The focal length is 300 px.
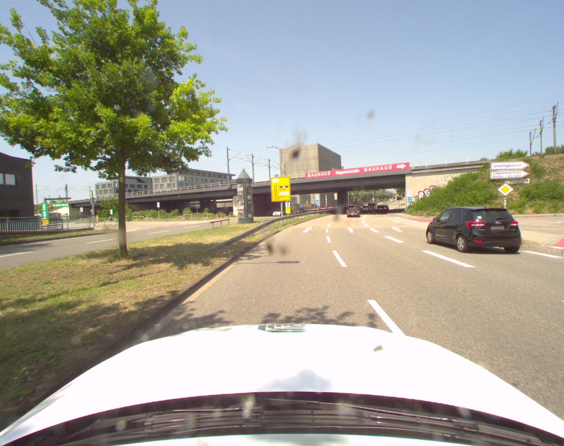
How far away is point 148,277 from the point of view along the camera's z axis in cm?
625

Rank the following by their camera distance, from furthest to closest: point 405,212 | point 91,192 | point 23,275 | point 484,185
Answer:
point 405,212
point 484,185
point 91,192
point 23,275

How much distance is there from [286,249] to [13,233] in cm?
1462

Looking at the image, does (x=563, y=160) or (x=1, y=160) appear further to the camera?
(x=563, y=160)

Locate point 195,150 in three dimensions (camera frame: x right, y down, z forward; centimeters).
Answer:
(-266, -219, 896)

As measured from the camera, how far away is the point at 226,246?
11.3 metres

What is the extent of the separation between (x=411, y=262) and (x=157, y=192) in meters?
79.5

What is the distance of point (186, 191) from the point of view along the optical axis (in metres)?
72.1

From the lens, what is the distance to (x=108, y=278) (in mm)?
6479

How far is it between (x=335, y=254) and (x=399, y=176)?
141 ft

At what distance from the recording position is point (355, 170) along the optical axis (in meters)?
49.9

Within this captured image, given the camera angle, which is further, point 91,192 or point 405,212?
point 405,212

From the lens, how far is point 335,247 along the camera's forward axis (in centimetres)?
1181

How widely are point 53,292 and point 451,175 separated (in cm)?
4781

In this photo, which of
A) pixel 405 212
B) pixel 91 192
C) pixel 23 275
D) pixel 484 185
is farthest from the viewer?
pixel 405 212

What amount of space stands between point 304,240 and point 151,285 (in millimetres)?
9808

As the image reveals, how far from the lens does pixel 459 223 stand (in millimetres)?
10535

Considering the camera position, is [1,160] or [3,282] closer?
[3,282]

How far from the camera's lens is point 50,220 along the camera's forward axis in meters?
21.0

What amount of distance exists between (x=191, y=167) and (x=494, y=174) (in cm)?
1314

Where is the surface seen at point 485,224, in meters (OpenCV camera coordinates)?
(6.40, 0.03, 9.46)

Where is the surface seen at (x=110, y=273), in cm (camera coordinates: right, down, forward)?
(-417, 119, 720)

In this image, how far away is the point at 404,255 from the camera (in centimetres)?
976
